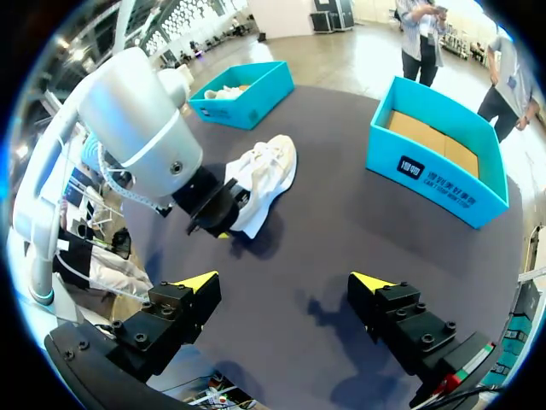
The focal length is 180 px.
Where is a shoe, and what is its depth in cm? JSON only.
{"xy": [264, 171], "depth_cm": 37.2}
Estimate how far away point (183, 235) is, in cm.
48.8
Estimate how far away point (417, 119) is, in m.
0.41
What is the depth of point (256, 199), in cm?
37.0
